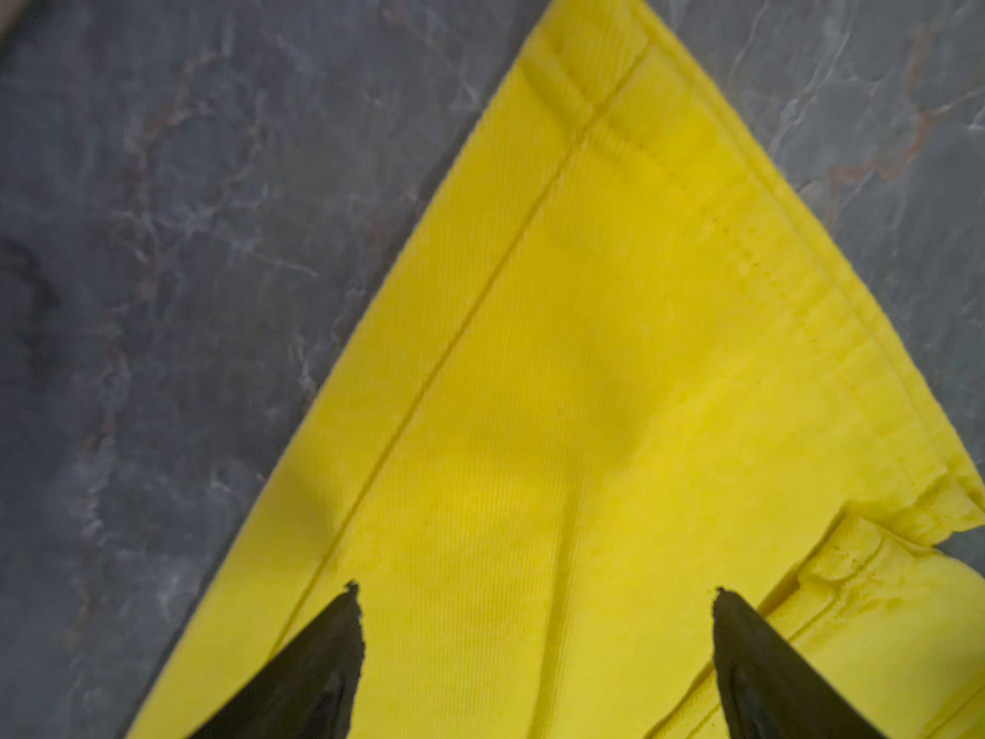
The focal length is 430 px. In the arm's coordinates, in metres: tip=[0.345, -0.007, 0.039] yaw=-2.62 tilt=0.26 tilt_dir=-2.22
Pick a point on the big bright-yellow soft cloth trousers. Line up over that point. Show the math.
Big bright-yellow soft cloth trousers: at (627, 412)
Where the gripper would land: (511, 536)
Gap right in the picture ~ 0.031 m
Gap up in the picture ~ 0.033 m
Picture right, in the arm's axes = (cos(yaw), sin(yaw)) = (cos(-2.62), sin(-2.62)) = (-0.867, -0.498)
Picture up, in the arm's axes = (-sin(yaw), cos(yaw)) = (0.498, -0.867)
Move = gap right * picture right + gap up * picture up = 0.031 * (-0.867, -0.498) + 0.033 * (0.498, -0.867) = (-0.010, -0.044) m
Goal = tip + move = (0.345, -0.007) + (-0.010, -0.044) = (0.335, -0.051) m
Distance to move = sqrt((-0.010)**2 + (-0.044)**2) = 0.045 m
Lined up before moving (within 0.02 m)? 0.045 >= 0.02, so no
